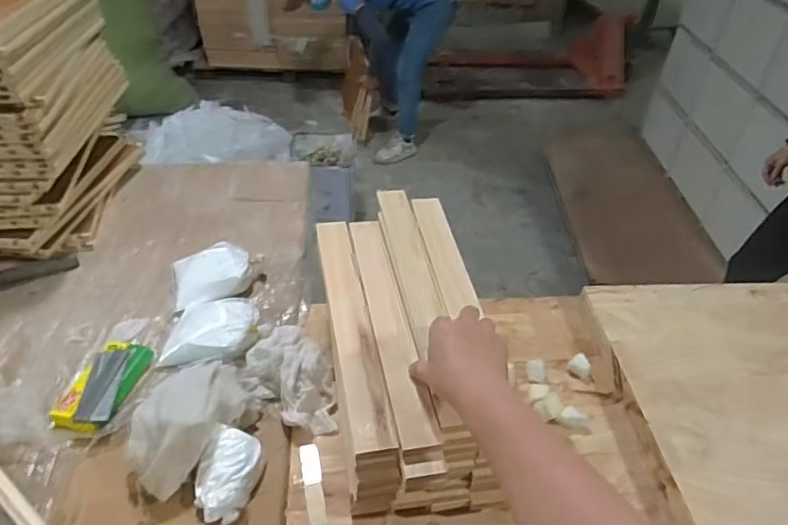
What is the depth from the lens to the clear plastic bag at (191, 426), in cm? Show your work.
Edges: (234, 365), (132, 474)
Physical size across the view ≈ 17.0 cm
Size in the image = √((234 − 132)² + (474 − 365)²) = 149 px
Focal length ≈ 590 px
Depth = focal length × physical size / size in the image = 590 × 17.0 / 149 = 67.3 cm
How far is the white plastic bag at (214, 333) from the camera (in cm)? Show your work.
Edges: (165, 340), (258, 329)
Physical size across the view ≈ 12.6 cm
Size in the image = √((258 − 165)² + (340 − 329)²) = 94 px
Depth = focal length × physical size / size in the image = 590 × 12.6 / 94 = 79.1 cm
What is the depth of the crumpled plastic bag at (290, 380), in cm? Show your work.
Edges: (290, 325), (290, 427)
Physical size across the view ≈ 12.8 cm
Size in the image = 427 − 325 = 102 px
Depth = focal length × physical size / size in the image = 590 × 12.8 / 102 = 74.0 cm
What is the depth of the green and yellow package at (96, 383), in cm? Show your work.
Edges: (134, 343), (70, 431)
Physical size across the view ≈ 13.5 cm
Size in the image = √((134 − 70)² + (431 − 343)²) = 109 px
Depth = focal length × physical size / size in the image = 590 × 13.5 / 109 = 73.1 cm
